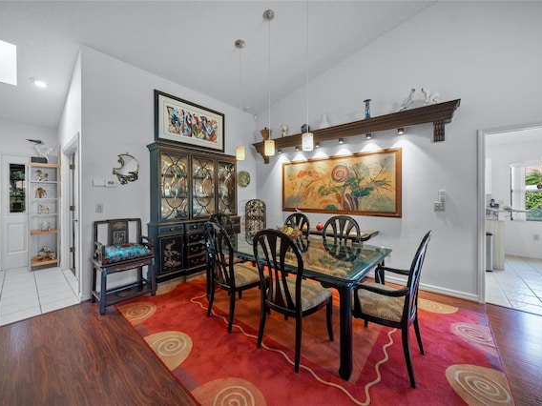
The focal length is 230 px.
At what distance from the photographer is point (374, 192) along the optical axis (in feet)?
11.2

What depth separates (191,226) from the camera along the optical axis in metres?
3.47

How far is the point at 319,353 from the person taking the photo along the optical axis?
1.86m

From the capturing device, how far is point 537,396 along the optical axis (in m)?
1.42

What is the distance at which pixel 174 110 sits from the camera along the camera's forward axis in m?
3.62

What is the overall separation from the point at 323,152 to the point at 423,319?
109 inches

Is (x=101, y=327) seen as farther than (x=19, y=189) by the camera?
No

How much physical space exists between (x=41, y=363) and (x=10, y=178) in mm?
3938

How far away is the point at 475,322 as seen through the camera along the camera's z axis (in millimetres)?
2243

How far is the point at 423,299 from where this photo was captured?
278cm

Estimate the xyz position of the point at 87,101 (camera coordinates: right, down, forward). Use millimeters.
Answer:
(-2218, -1233, 2824)

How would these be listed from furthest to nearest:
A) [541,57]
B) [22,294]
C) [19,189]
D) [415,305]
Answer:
[19,189] > [22,294] > [541,57] > [415,305]

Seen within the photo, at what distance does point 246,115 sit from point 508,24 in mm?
4006

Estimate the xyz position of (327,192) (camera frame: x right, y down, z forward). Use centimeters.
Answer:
(99, -19, 390)

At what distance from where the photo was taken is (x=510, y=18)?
7.98 ft

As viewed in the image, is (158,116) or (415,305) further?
(158,116)

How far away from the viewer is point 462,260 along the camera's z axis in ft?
9.11

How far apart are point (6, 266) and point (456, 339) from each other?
259 inches

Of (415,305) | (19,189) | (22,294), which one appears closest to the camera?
(415,305)

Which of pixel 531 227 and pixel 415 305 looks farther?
pixel 531 227

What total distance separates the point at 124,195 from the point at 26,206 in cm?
267

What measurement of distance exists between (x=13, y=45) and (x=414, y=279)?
469cm

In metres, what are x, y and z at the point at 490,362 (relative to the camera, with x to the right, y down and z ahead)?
(1.70, 1.23, 1.70)
